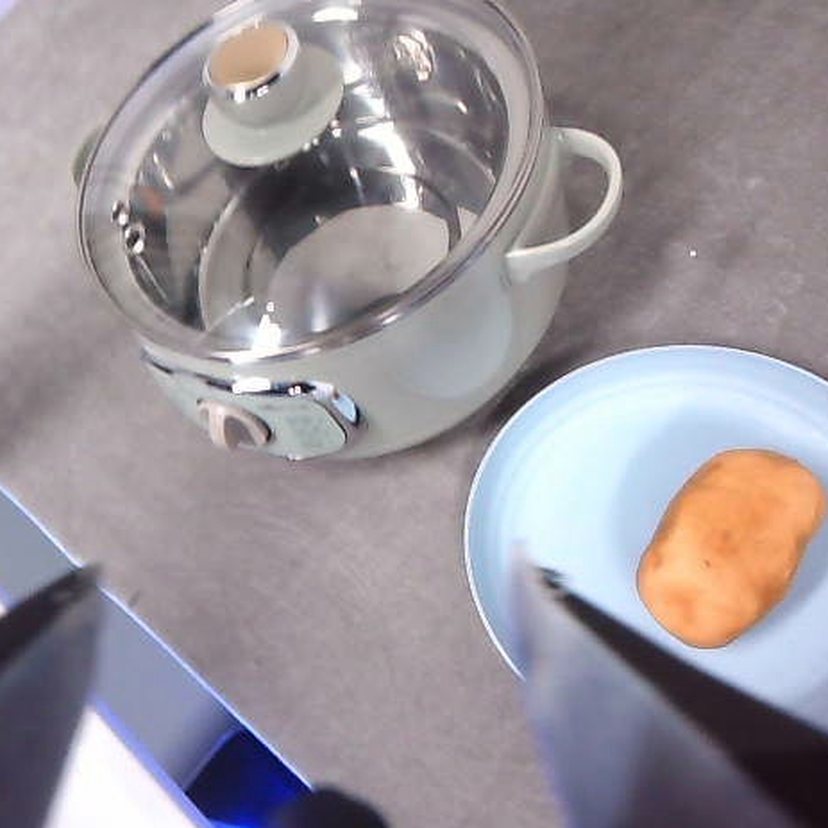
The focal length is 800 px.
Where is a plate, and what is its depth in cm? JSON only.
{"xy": [580, 474], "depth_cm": 41.8}
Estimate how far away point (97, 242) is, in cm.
43.6
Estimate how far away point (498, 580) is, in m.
0.405
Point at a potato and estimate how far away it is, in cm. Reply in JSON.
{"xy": [719, 562], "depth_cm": 33.2}
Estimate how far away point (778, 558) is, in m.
0.330
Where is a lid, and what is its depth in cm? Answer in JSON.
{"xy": [306, 168], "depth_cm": 49.9}
